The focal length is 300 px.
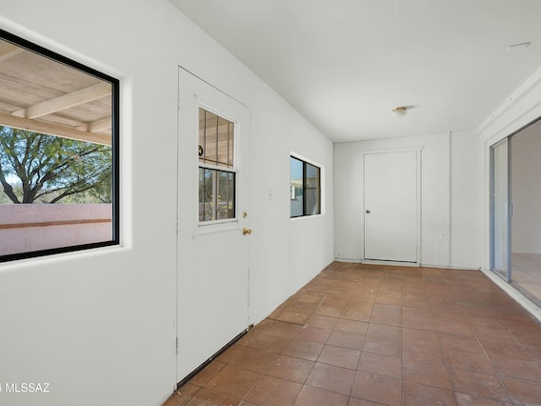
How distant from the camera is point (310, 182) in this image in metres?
5.21

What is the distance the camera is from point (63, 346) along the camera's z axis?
134cm

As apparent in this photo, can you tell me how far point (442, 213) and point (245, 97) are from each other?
14.9ft

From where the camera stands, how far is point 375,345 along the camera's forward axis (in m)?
2.58

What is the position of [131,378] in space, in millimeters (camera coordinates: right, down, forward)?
(-775, 983, 1671)

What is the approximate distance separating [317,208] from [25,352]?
15.3 feet

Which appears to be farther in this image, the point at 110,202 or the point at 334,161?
the point at 334,161

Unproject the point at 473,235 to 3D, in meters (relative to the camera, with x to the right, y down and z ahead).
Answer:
(3.66, 0.59, 5.34)

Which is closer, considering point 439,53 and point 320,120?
point 439,53

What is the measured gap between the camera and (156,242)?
1843mm

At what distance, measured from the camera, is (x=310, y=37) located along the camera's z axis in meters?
2.35

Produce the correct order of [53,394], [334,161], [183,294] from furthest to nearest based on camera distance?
[334,161], [183,294], [53,394]

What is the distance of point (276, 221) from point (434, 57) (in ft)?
7.34

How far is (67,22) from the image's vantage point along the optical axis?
135cm

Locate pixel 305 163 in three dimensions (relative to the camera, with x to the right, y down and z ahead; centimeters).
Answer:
(57, -64, 484)

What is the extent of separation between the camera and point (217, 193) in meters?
2.50

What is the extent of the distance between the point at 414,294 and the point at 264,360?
261 centimetres

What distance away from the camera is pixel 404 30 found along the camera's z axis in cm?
225

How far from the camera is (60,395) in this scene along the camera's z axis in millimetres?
1335

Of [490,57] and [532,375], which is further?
[490,57]

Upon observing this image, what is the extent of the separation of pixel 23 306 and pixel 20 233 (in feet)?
1.00

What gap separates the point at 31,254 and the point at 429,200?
19.5 feet

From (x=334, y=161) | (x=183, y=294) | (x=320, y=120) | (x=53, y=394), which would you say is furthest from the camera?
(x=334, y=161)
